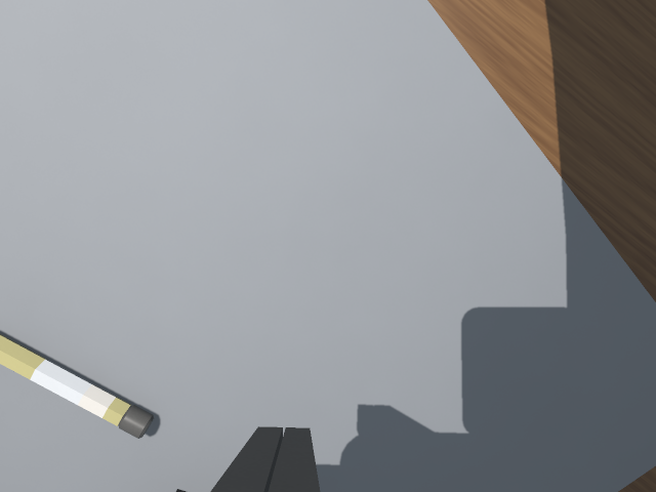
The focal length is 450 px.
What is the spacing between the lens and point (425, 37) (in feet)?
0.58

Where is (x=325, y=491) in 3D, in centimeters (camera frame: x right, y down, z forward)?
(-0.1, 11.3, 20.8)

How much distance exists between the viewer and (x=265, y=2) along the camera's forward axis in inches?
6.95

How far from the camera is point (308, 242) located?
0.625ft

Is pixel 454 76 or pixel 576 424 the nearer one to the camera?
pixel 454 76

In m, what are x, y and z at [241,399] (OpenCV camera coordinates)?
(-0.038, 0.068, 0.202)

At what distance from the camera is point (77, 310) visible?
0.20 m

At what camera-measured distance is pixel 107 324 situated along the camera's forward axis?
0.648 ft

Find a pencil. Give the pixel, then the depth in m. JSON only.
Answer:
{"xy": [74, 387], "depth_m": 0.192}

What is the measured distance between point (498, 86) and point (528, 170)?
0.04 meters

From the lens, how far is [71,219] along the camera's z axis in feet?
0.62

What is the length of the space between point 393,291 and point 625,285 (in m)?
0.10

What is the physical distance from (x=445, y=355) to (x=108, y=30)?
7.56 inches

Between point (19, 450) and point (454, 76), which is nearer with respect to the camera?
point (454, 76)

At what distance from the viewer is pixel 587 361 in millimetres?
197

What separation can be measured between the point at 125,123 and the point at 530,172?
166mm

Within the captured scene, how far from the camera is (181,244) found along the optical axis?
7.54 inches

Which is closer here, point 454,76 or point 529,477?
point 454,76
